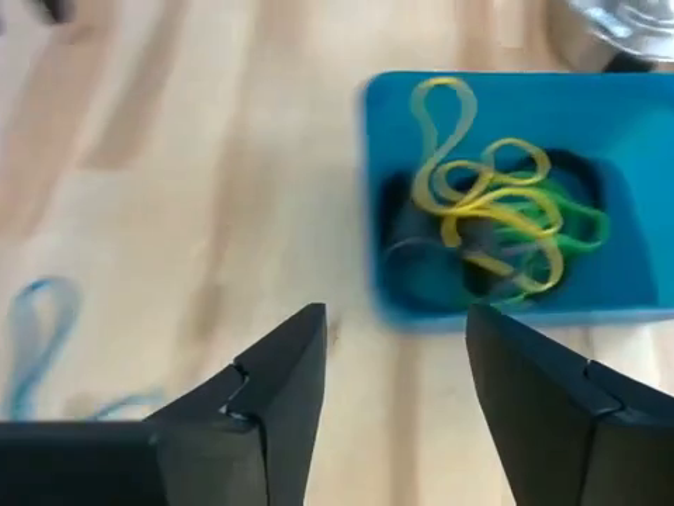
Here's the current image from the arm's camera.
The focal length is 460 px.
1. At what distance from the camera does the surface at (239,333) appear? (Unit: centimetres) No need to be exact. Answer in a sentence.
Seen from the camera, the surface at (239,333) lies at a depth of 25 cm.
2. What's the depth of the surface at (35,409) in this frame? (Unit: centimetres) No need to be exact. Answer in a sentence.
The distance between the lens and the surface at (35,409) is 23 cm.
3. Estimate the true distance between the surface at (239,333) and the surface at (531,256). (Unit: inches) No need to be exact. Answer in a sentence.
The surface at (239,333) and the surface at (531,256) are 6 in apart.
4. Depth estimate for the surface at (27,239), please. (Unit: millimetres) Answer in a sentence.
Seen from the camera, the surface at (27,239) lies at a depth of 264 mm.
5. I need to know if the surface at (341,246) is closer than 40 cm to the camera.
Yes
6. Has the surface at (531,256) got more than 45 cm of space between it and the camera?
No
